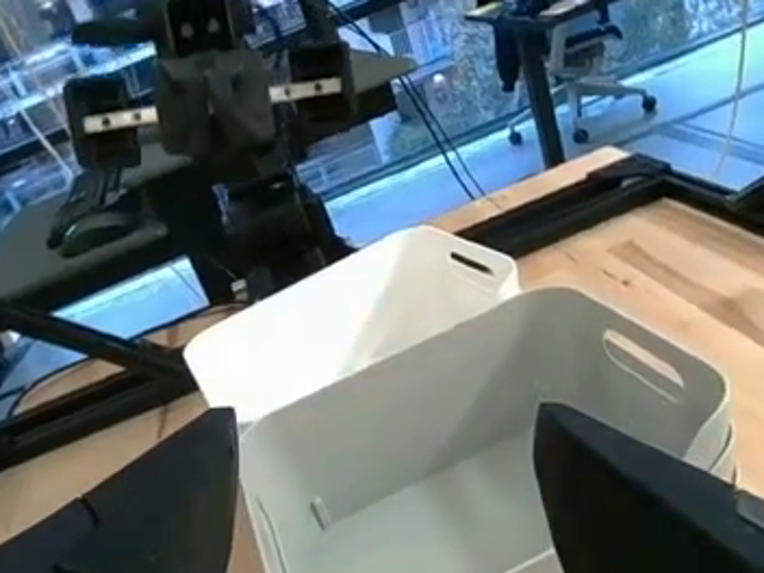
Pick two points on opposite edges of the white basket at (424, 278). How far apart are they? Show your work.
True size: about 19.9 cm
Edges: (200, 385), (486, 249)
Apparent size = sqrt((486 - 200)^2 + (385 - 249)^2) = 317 px
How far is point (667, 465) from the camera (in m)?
0.083
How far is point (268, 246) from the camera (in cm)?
64.0
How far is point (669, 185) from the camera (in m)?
0.677
